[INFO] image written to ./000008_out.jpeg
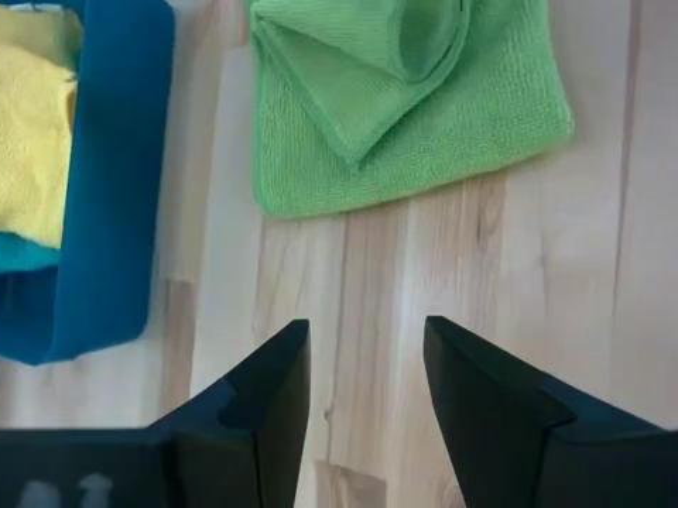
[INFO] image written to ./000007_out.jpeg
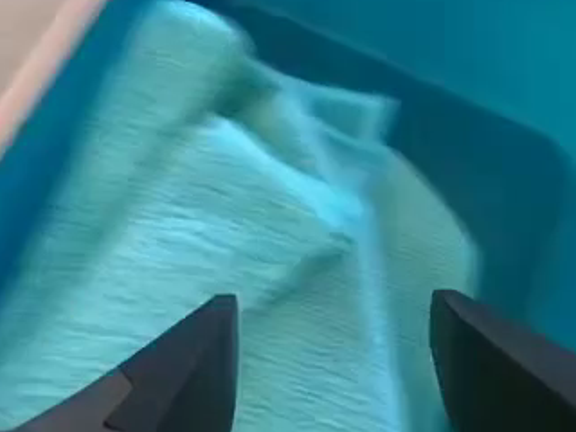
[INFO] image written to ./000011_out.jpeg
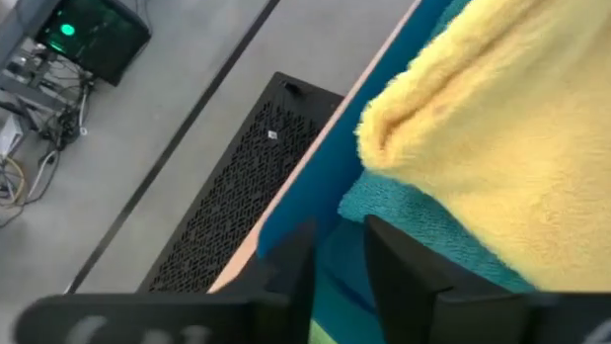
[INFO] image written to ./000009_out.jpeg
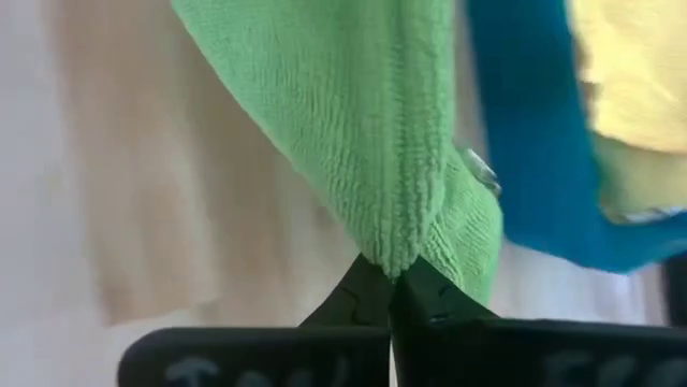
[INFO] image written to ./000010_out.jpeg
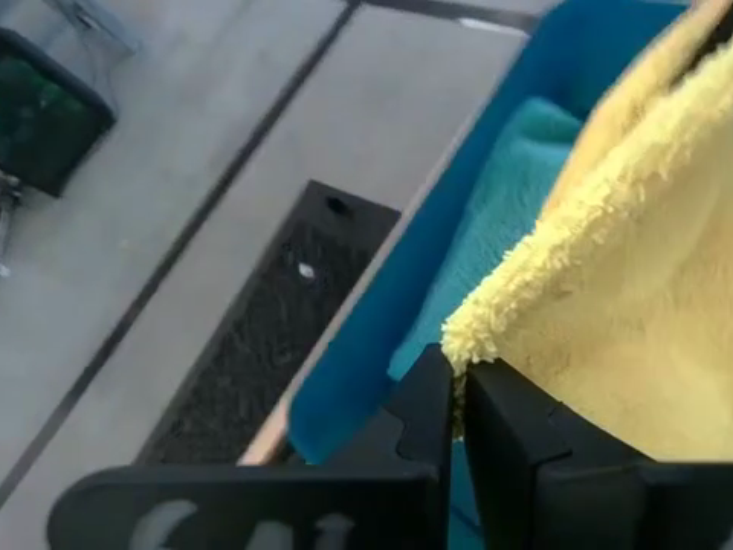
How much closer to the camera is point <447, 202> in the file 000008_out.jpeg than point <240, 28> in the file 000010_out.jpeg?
190.6 cm
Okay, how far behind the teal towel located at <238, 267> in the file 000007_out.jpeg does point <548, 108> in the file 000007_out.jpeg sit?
6.5 cm
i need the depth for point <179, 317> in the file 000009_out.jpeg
15.3 cm
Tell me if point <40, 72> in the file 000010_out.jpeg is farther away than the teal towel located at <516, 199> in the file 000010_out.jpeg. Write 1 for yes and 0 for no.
1
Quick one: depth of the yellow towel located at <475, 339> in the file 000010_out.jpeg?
10.0 cm
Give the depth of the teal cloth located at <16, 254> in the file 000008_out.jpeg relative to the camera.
33.2 cm
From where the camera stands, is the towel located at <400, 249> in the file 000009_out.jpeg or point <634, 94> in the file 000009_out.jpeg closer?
The towel located at <400, 249> in the file 000009_out.jpeg
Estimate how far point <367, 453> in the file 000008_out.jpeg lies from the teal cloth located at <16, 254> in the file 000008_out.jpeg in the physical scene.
29.6 cm
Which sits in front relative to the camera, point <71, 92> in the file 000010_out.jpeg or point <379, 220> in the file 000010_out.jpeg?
Point <379, 220> in the file 000010_out.jpeg
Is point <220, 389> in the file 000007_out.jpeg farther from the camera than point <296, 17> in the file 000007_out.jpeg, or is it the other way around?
Point <296, 17> in the file 000007_out.jpeg
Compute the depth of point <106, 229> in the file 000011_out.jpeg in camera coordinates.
174.8 cm
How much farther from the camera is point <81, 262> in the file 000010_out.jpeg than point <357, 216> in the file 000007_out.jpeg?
185.5 cm
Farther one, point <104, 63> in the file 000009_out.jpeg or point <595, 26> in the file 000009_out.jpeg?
Point <595, 26> in the file 000009_out.jpeg
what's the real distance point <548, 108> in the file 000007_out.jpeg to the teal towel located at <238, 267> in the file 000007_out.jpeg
14.5 cm
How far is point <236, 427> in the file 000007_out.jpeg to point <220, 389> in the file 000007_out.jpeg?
9.3 cm
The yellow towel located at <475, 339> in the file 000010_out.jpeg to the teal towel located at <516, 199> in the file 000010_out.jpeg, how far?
13.9 cm
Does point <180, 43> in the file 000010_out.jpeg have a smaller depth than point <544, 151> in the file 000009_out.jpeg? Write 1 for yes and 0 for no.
0
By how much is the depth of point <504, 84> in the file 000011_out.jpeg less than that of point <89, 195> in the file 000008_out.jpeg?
13.4 cm
